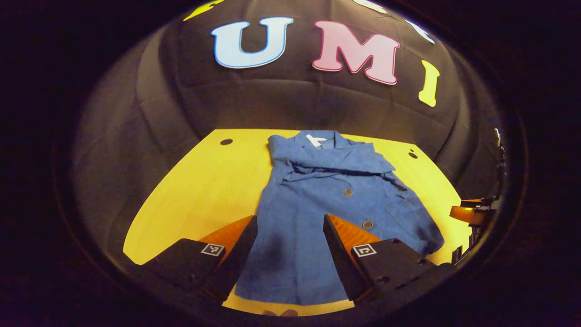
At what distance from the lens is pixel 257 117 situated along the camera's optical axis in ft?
1.962

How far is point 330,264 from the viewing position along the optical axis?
0.598ft

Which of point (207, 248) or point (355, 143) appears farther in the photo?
point (355, 143)

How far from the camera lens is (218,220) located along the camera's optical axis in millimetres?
258

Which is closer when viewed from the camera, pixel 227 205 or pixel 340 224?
pixel 340 224

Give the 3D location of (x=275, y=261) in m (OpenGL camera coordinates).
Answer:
(-0.026, -0.174, -0.190)

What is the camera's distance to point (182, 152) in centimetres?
66.5

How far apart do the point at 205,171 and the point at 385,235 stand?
1.649 ft

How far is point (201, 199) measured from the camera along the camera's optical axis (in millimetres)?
303

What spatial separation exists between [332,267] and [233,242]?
0.619 ft

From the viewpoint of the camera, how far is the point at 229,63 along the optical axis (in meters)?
0.395

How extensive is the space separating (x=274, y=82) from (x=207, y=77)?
0.306 meters

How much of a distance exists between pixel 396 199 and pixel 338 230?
0.281 metres

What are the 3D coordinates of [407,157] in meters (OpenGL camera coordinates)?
(0.496, 0.047, -0.469)

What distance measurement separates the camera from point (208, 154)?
0.471m

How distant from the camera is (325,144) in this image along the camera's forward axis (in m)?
0.515

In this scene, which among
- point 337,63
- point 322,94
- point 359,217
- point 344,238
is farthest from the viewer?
point 322,94

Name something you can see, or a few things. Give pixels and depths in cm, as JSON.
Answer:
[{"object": "yellow table", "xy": [199, 186], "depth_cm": 33.8}, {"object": "blue buttoned garment", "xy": [313, 195], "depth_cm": 31.3}]
